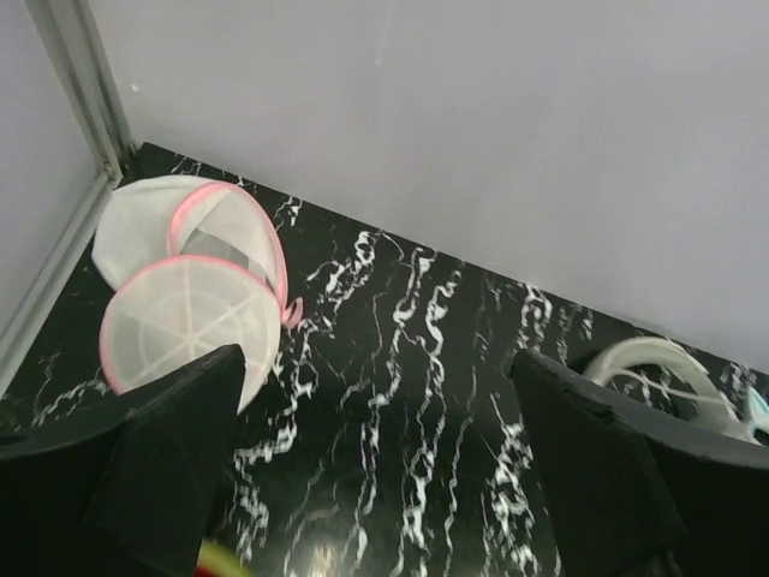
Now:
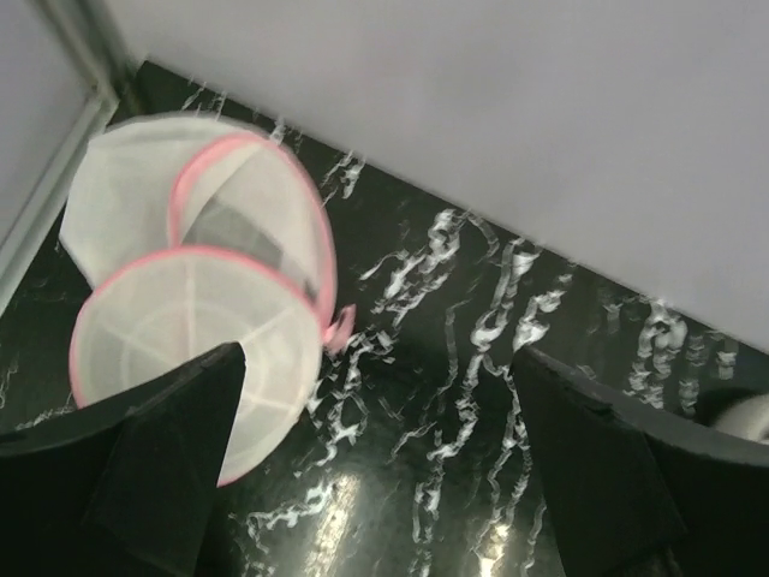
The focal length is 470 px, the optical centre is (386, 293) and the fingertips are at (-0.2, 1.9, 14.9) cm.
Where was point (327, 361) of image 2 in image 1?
[286, 337]
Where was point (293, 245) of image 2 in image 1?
[256, 254]
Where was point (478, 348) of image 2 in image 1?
[399, 324]
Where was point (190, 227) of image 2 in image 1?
[182, 247]
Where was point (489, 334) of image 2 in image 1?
[407, 314]
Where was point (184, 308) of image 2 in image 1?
[183, 295]
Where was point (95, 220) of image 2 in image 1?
[117, 243]
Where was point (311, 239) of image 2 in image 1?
[269, 249]
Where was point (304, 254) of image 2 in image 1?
[265, 259]
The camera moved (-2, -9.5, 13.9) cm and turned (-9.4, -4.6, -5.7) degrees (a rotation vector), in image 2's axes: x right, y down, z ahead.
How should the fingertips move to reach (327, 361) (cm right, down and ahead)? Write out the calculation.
In image 1: (286, 337)
Lens distortion: small
With the camera's turn undone = (286, 337) rotated by (9.4, 4.6, 5.7) degrees = (325, 252)
Parallax in y = 252 - 361 = -109 px
Pixels from centre = 252 - 293 = -41 px
Depth = (focal length · move down - pixels from centre · move ahead) / parallax = (470 · (-9.5) - (-41) · 13.9) / (-109) = (-4465 - (-569.9)) / (-109) = -3895.1 / (-109) = 35.7 cm
Right of the camera = (x - centre x) · depth / focal length = (327 - 386) · 35.7 / 470 = -4.5 cm
Down from the camera = (y - centre y) · depth / focal length = (361 - 293) · 35.7 / 470 = 5.2 cm
Offset = (right, down, depth) - fingertips = (-4.5, 5.2, 35.7) - (-0.2, 1.9, 14.9) = (-4.3, 3.3, 20.8) cm
Is that point where the fingertips would close? no
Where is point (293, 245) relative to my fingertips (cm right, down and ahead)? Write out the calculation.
In image 1: (256, 254)
Lens distortion: small
With the camera's turn undone = (256, 254) rotated by (9.4, 4.6, 5.7) degrees = (301, 165)
Parallax in y = 165 - 245 = -80 px
Pixels from centre = 165 - 293 = -128 px
Depth = (focal length · move down - pixels from centre · move ahead) / parallax = (470 · (-9.5) - (-128) · 13.9) / (-80) = (-4465 - (-1779.2)) / (-80) = -2685.8 / (-80) = 33.6 cm
Right of the camera = (x - centre x) · depth / focal length = (293 - 386) · 33.6 / 470 = -6.6 cm
Down from the camera = (y - centre y) · depth / focal length = (245 - 293) · 33.6 / 470 = -3.4 cm
Offset = (right, down, depth) - fingertips = (-6.6, -3.4, 33.6) - (-0.2, 1.9, 14.9) = (-6.4, -5.3, 18.7) cm
Is that point where the fingertips would close? no
